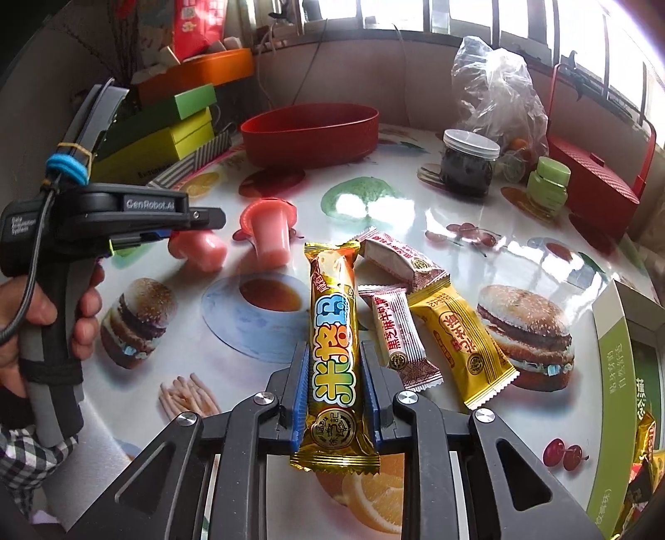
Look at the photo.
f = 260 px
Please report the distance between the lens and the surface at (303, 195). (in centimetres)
The z-distance from the camera to the surface at (303, 195) is 26.1 cm.
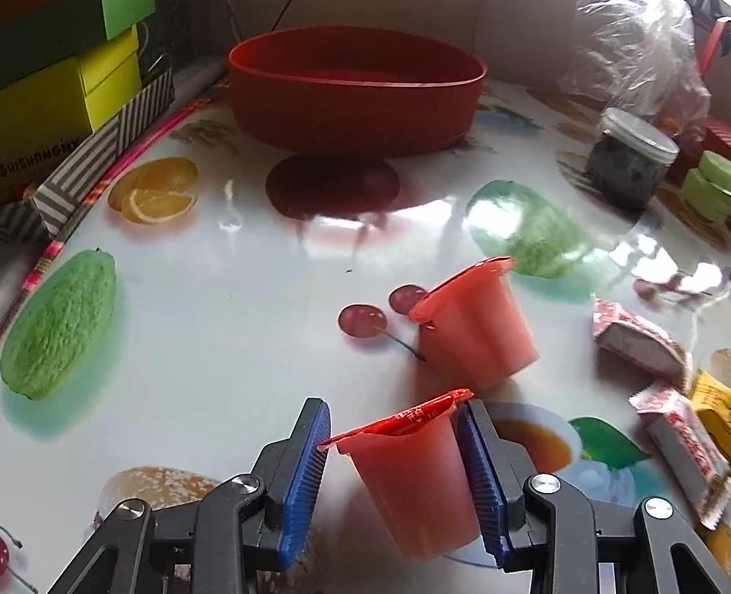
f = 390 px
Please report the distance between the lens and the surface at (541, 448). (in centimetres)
The z-distance from the camera to the surface at (541, 448) is 13.4 cm.
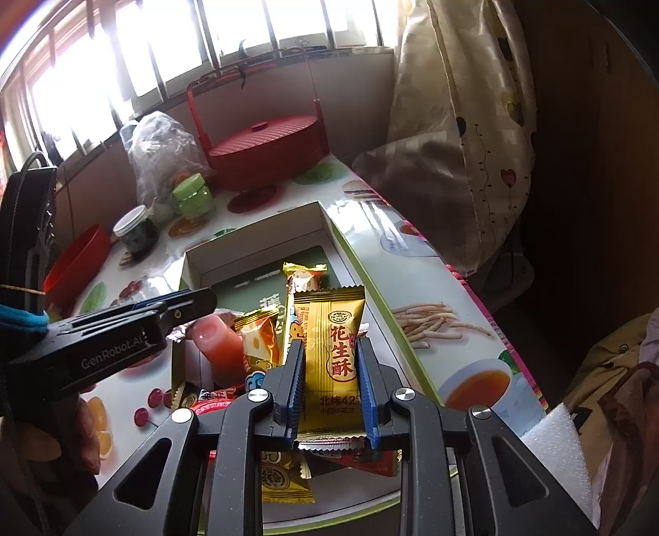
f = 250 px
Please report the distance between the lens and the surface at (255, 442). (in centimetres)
The z-distance from the camera to the surface at (255, 442) is 6.1 cm.
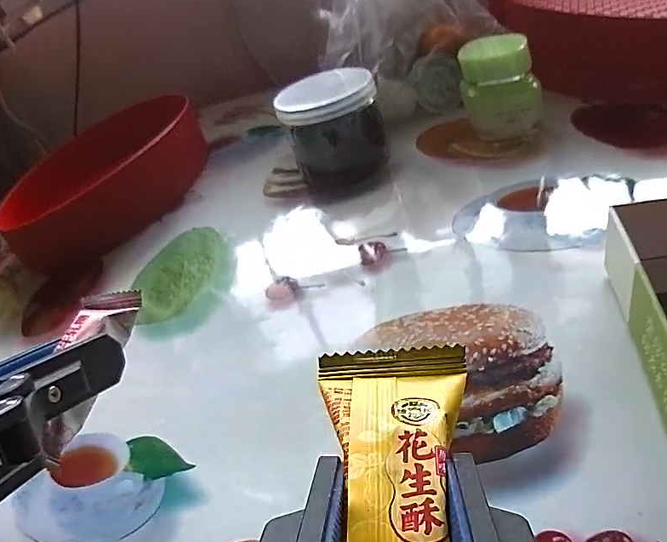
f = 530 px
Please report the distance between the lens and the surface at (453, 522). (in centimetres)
The z-distance from the camera to the surface at (453, 522) is 8.9 cm.
